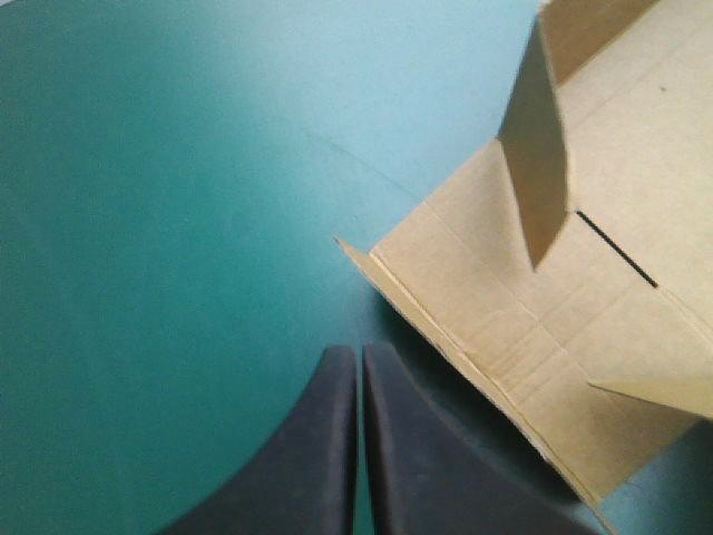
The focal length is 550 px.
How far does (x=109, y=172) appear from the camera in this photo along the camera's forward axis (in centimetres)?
40.1

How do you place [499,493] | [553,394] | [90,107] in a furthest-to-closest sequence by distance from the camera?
1. [90,107]
2. [553,394]
3. [499,493]

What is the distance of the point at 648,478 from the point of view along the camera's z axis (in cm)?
29.8

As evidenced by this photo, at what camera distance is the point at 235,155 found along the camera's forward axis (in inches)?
15.46

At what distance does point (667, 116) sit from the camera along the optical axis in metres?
0.339

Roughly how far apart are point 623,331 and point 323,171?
0.210 metres

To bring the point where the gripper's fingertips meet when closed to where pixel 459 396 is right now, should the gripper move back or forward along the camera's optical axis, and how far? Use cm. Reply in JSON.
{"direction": "forward", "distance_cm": 20.3}

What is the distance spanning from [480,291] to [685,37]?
0.203 m

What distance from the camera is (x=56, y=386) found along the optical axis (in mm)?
356

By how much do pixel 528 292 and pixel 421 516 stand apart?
0.935 feet

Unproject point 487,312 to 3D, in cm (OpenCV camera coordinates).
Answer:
(8.0, 4.3, 32.8)

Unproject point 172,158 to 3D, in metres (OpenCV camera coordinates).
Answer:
(-0.130, -0.059, 0.398)

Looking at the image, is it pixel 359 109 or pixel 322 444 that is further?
pixel 359 109

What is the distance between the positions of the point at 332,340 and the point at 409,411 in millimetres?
259

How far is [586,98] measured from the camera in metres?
0.350

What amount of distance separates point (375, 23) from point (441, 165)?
0.126 m

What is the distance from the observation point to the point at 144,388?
349 mm

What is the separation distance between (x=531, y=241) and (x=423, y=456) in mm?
260

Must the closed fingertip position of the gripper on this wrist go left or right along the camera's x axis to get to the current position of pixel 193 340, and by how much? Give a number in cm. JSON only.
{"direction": "left", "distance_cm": 10.4}

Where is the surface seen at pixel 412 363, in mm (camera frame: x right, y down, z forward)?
(36, 75, 332)

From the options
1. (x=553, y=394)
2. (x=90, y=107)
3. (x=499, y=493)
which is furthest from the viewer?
(x=90, y=107)

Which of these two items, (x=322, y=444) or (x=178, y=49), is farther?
(x=178, y=49)

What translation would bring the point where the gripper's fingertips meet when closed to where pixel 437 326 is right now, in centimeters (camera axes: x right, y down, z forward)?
(4.9, 2.0, 21.0)

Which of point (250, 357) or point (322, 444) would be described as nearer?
point (322, 444)

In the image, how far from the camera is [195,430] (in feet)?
1.102

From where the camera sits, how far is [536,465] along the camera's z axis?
307mm

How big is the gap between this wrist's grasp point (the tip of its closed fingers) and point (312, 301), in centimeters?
23.4
